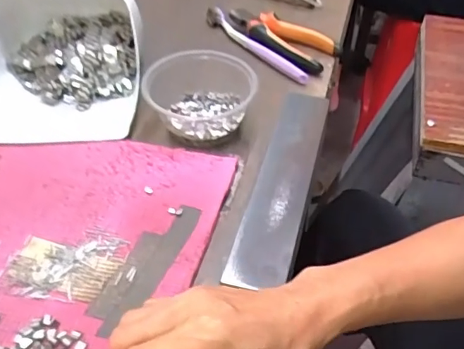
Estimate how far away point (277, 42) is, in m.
0.58
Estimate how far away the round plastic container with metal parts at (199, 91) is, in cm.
48.4
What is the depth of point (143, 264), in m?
0.38
